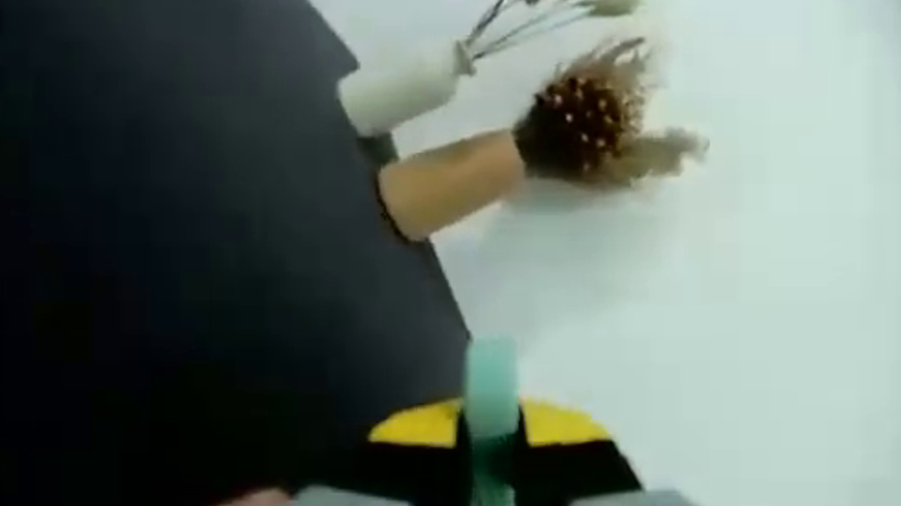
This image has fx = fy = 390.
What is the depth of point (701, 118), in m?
0.501
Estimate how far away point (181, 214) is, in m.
0.106
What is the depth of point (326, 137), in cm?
28.4
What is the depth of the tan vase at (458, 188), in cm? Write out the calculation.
Physical size ≈ 7.3 cm
Opposite edges: (438, 148), (471, 214)
Size in pixels = √((471 − 438)² + (214 − 148)²) = 74 px
Depth = focal length × physical size ÷ size in pixels = 390 × 7.3 ÷ 74 = 38.5 cm
